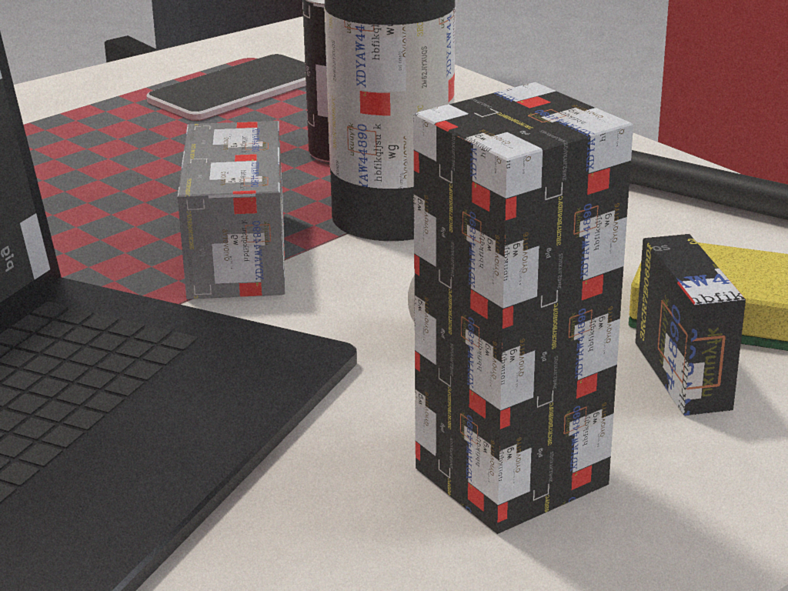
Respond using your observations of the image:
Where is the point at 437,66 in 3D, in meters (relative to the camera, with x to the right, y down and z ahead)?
(0.029, -0.152, 0.977)

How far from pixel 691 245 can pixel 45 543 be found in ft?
1.303

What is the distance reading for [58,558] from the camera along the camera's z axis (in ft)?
2.272

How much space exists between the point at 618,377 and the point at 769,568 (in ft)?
0.605

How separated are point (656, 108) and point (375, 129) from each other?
2.164 meters

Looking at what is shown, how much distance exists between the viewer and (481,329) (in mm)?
686

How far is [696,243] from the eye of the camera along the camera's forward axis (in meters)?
0.851

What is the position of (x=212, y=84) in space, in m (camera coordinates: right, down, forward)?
(-0.159, -0.186, 1.291)

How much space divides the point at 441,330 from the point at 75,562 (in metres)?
0.206

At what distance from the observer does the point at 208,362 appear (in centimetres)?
85.4

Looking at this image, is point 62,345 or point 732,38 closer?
point 62,345

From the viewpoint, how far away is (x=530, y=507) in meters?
0.732

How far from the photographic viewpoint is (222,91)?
1275 mm

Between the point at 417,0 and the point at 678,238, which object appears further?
the point at 417,0

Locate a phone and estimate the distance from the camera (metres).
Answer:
[231,88], 1.281 metres

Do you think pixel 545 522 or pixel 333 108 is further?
pixel 333 108

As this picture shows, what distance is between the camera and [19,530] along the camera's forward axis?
2.336ft

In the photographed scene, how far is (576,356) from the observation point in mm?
708
